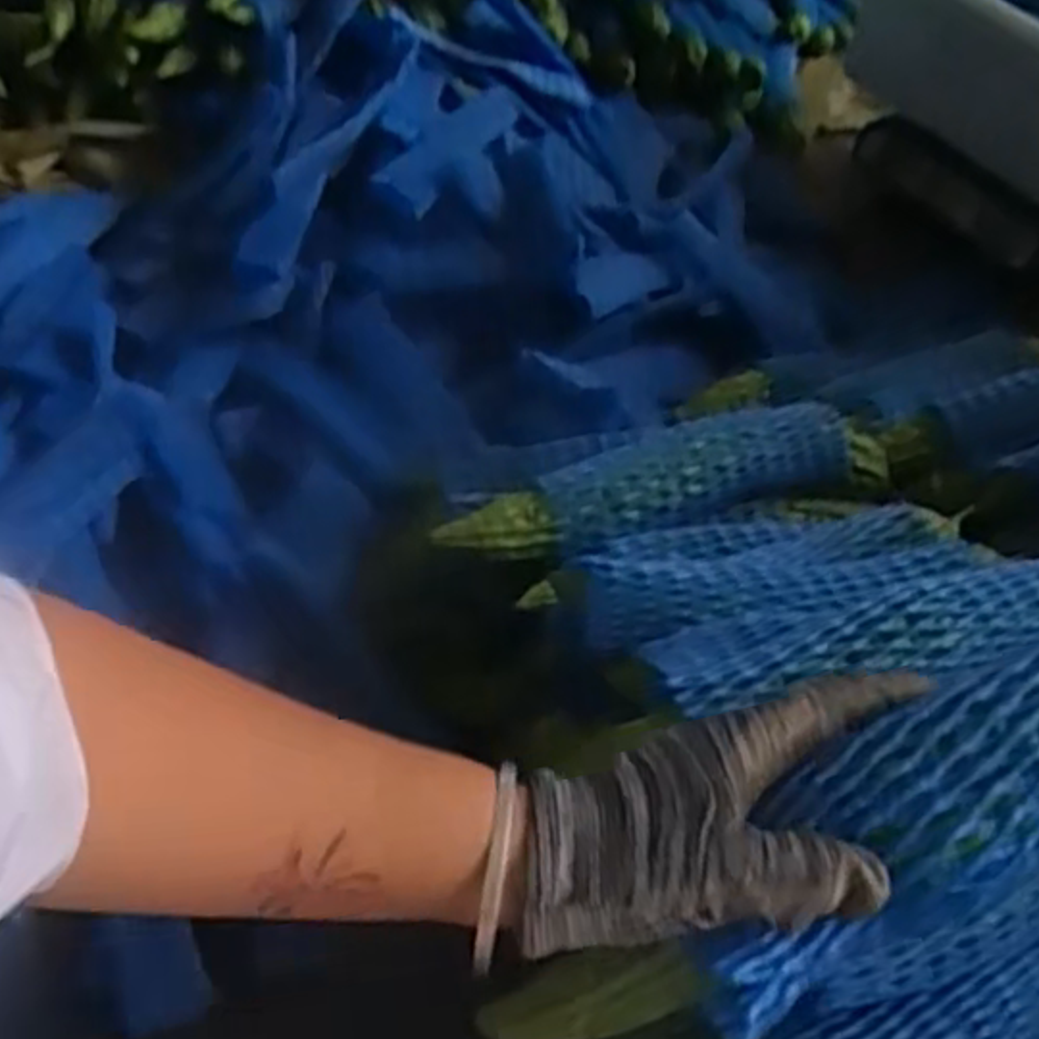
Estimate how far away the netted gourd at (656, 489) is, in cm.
77.9
